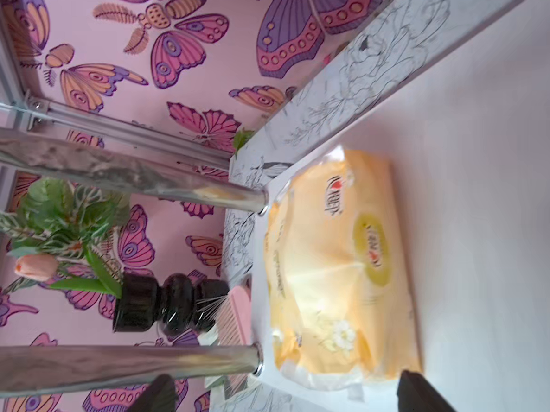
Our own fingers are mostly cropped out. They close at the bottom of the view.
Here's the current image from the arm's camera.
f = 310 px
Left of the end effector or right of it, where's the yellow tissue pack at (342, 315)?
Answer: right
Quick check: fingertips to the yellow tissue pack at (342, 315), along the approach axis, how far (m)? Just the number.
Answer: 0.072
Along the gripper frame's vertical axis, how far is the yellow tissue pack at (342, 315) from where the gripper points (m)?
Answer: 0.039 down
